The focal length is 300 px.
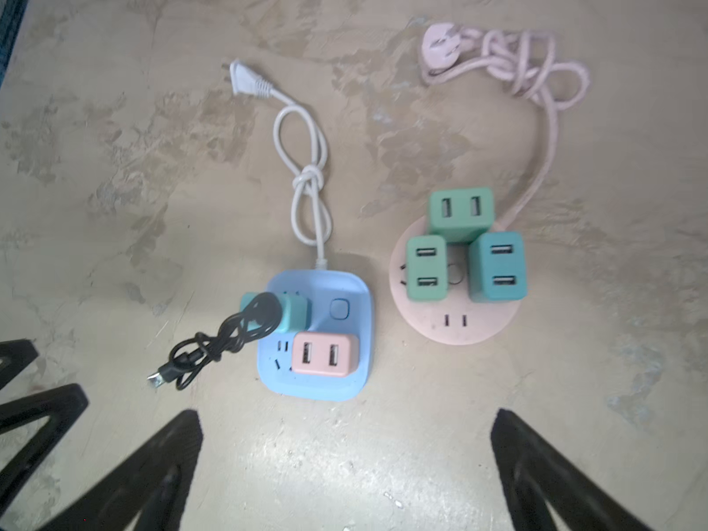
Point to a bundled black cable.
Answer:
(226, 333)

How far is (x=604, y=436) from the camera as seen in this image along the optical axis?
22.7 centimetres

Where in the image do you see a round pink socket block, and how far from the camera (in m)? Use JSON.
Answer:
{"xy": [456, 331], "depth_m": 0.228}

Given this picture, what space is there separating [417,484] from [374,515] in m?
0.04

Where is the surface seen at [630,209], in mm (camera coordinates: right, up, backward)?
(221, 43, -244)

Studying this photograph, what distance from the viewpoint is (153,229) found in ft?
1.08

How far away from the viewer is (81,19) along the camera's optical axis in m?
0.41

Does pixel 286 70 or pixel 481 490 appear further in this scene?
pixel 286 70

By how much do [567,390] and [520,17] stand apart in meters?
0.32

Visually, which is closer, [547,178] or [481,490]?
[481,490]

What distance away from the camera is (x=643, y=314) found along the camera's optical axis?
0.23 m

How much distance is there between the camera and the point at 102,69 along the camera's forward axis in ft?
1.26

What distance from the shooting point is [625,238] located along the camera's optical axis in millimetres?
242

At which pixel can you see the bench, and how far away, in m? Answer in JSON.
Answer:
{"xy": [65, 230], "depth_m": 0.356}

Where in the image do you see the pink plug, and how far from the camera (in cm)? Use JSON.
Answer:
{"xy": [325, 356], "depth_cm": 19.6}

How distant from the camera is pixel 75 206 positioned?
0.36 m

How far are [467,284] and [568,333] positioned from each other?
0.09 m

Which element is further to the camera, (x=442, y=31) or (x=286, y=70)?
(x=286, y=70)

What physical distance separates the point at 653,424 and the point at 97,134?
620 millimetres

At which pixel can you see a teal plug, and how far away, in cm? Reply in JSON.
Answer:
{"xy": [293, 312], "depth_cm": 22.6}

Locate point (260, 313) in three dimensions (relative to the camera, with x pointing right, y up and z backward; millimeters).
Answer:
(-60, -29, -191)

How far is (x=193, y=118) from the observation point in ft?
1.12
